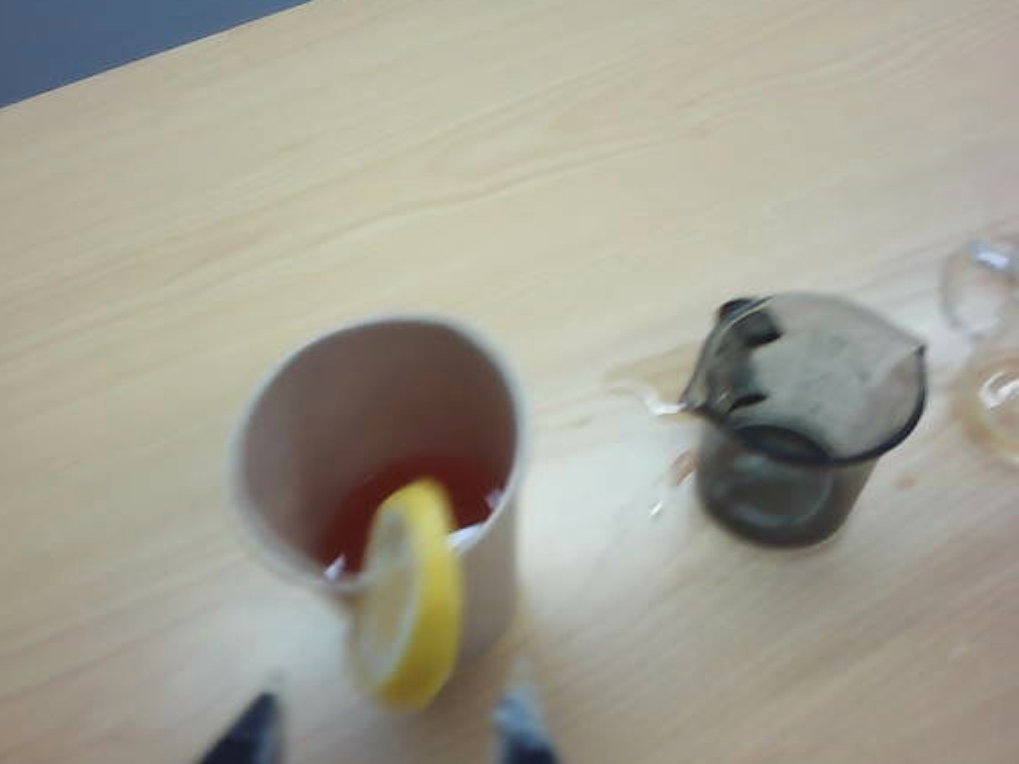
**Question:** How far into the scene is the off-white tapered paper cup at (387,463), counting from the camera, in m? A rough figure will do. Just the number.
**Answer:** 0.25

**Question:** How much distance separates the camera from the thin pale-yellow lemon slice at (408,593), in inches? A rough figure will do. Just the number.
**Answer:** 6

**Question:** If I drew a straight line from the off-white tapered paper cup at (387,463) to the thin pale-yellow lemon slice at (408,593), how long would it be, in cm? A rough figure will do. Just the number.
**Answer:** 10

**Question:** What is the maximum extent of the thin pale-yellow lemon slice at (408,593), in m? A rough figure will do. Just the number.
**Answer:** 0.05

